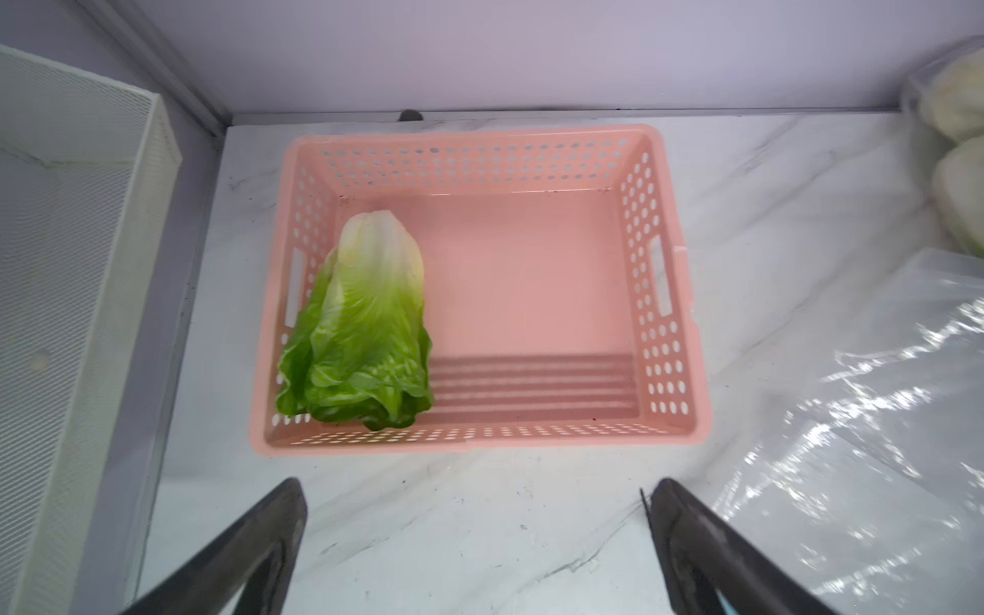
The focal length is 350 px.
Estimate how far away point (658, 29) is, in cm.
34.3
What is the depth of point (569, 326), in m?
0.349
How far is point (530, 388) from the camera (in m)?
0.334
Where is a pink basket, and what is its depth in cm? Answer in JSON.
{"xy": [478, 442], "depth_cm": 24.7}
